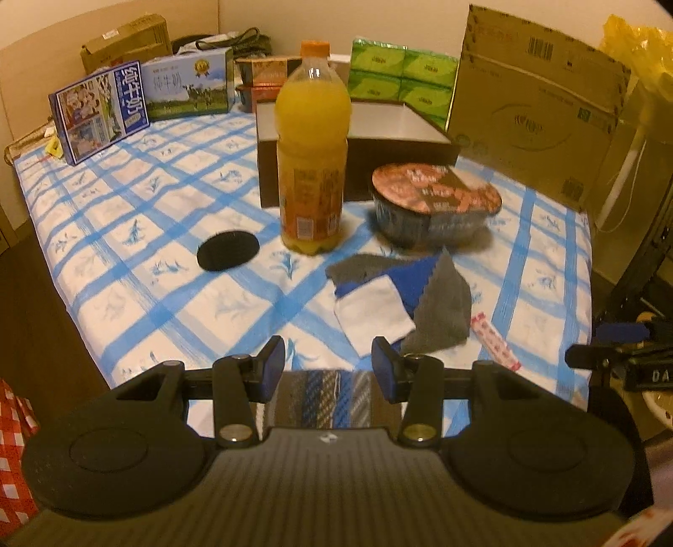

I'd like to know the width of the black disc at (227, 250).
Maybe 9.1 centimetres.
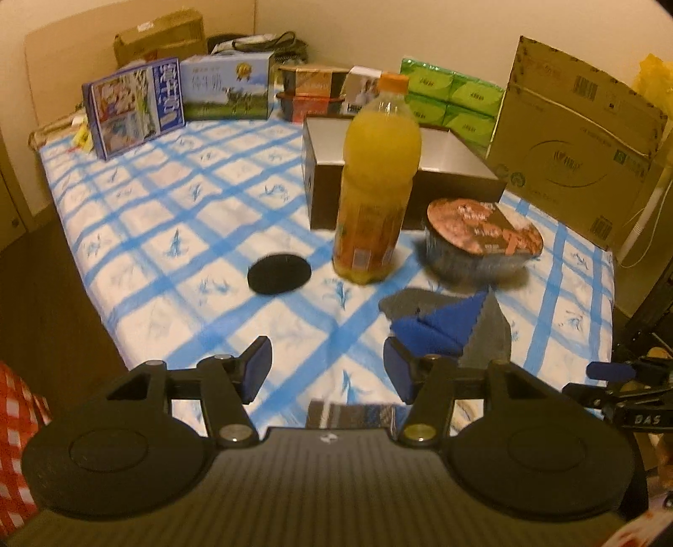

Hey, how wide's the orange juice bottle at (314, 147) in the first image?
Something like 8.2 centimetres.
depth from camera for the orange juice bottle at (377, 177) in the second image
Close to 32.4 centimetres.
